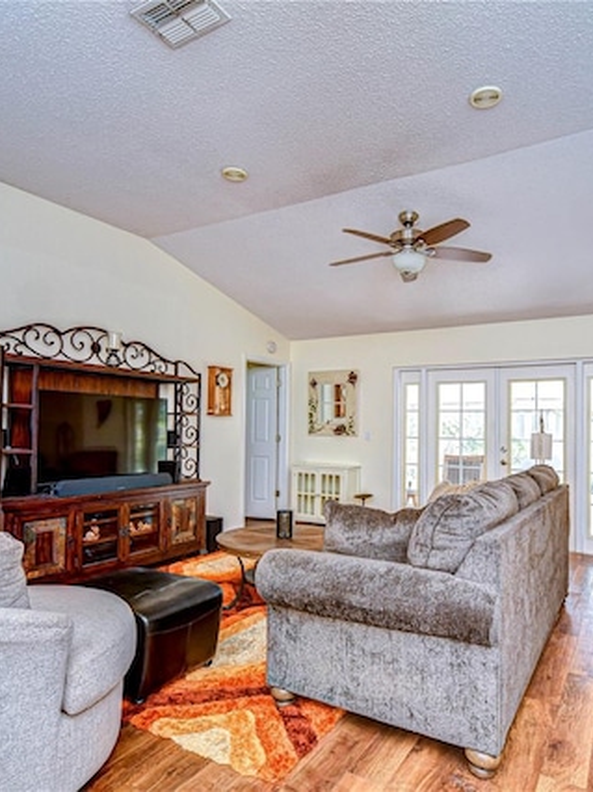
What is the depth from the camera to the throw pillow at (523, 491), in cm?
274.4
